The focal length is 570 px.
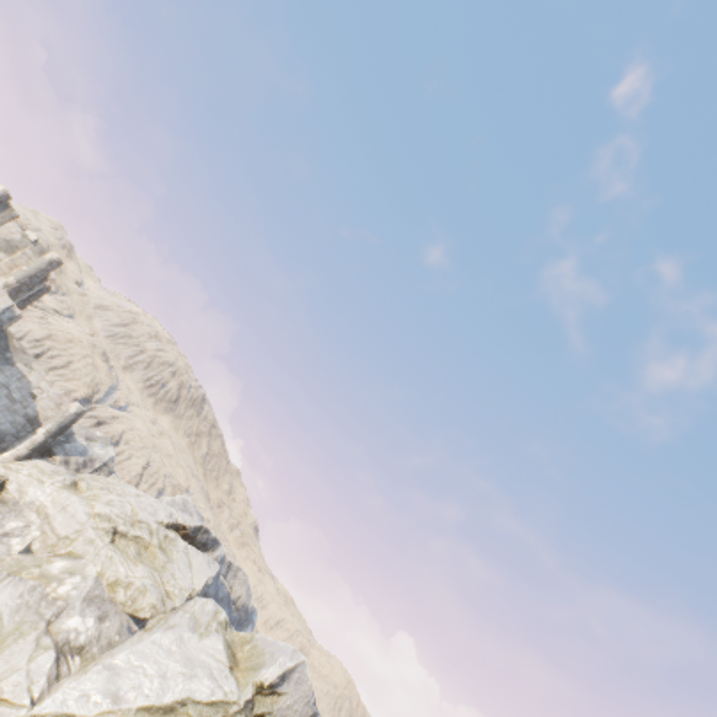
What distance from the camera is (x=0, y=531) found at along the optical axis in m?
25.5

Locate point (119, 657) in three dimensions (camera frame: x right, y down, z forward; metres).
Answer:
(-9.18, 11.48, 19.57)

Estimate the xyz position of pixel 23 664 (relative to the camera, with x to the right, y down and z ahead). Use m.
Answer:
(-12.35, 11.28, 18.33)

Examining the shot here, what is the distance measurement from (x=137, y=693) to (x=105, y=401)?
191ft

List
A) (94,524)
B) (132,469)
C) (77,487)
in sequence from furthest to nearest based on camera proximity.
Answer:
(132,469) > (77,487) > (94,524)

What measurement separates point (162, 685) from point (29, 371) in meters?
20.0

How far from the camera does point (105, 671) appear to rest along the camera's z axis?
18820 millimetres

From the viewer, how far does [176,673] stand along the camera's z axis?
20030 mm

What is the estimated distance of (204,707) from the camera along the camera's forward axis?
19445 mm

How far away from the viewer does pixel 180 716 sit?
1901 cm

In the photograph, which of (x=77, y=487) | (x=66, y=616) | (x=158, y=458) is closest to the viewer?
(x=66, y=616)

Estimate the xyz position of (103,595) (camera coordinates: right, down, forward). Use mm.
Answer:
(-11304, 10495, 22793)

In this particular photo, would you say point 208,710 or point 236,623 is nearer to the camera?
point 208,710

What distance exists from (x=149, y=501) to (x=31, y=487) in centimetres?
701

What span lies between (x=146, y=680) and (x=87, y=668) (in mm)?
2306

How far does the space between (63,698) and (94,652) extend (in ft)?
9.70

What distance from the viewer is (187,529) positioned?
3376 centimetres

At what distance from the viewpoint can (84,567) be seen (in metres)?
23.8

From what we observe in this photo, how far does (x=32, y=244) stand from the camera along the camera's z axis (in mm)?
34237

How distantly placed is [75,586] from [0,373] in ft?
45.9

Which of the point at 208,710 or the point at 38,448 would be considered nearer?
the point at 208,710

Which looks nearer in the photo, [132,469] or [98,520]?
[98,520]

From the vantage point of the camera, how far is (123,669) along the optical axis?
1918 cm
